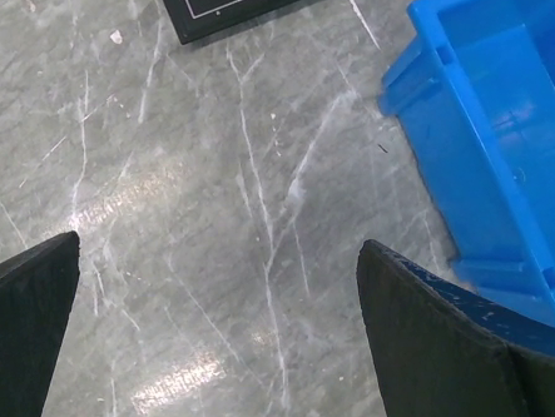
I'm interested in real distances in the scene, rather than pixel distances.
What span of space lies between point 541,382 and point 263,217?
1.050 ft

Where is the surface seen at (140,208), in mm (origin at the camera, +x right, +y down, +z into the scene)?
(-104, 0, 367)

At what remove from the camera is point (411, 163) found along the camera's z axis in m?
0.396

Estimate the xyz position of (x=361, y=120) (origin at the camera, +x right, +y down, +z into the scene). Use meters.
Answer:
(0.065, -0.069, 0.390)

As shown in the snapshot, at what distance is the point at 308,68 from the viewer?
0.384m

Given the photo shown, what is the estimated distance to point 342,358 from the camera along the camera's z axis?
1.275 feet

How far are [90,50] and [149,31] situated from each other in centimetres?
4.8

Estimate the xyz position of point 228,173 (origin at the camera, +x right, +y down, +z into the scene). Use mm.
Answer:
(-38, -27, 376)

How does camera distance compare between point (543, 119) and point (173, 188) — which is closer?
point (173, 188)

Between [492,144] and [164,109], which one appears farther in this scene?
[164,109]

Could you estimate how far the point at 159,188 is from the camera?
1.210ft

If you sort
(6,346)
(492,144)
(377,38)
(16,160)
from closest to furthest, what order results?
(6,346) < (492,144) < (16,160) < (377,38)

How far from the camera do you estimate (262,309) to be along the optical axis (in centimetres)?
38.0

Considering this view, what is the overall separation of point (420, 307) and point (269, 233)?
282mm

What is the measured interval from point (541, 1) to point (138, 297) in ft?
1.184

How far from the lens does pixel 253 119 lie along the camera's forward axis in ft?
1.242

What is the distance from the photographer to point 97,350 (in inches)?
14.28

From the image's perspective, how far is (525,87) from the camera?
39.8 centimetres

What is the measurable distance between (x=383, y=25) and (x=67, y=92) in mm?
254

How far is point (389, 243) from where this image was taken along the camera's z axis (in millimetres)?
394

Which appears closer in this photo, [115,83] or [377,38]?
[115,83]

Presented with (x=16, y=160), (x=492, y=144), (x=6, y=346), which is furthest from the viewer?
(x=16, y=160)
